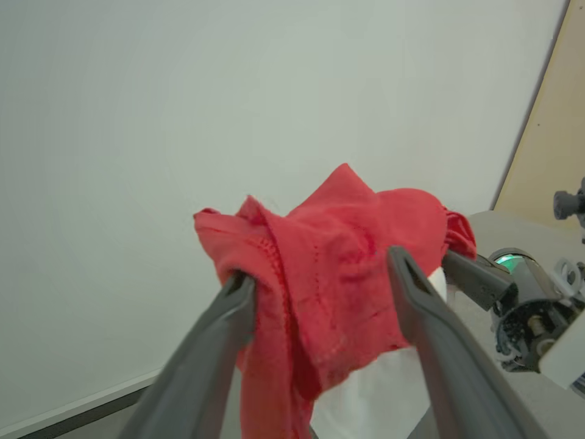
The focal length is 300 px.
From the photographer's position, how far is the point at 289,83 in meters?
0.61

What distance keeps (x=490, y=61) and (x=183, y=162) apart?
1.11m

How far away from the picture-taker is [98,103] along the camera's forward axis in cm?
44.9

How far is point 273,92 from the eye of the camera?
60.0cm

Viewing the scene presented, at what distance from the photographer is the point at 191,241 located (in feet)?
1.97

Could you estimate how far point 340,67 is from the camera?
2.192 ft

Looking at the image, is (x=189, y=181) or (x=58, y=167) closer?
(x=58, y=167)

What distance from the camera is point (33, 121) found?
41.4 cm

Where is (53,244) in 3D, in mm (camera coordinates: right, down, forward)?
(-363, 39, 470)

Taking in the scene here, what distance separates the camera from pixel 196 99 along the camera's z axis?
1.718ft

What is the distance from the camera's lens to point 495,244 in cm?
80.2

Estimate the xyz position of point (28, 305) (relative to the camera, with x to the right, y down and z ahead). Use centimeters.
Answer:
(-41.1, 13.4, 47.5)

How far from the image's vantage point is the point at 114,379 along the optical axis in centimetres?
60.0

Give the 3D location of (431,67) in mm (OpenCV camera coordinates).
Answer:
(402, -441, 835)

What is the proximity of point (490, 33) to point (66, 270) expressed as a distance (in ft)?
4.35

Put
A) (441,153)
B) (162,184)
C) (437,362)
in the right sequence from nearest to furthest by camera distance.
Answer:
(437,362) → (162,184) → (441,153)

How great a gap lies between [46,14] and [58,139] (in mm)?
156

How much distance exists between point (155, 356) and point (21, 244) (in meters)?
0.34

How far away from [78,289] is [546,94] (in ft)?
5.42

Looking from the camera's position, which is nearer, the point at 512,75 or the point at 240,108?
the point at 240,108

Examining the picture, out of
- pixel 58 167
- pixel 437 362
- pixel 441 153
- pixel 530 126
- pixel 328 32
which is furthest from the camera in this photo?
pixel 530 126

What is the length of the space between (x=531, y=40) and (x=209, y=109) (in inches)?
53.45

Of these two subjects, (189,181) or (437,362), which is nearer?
(437,362)
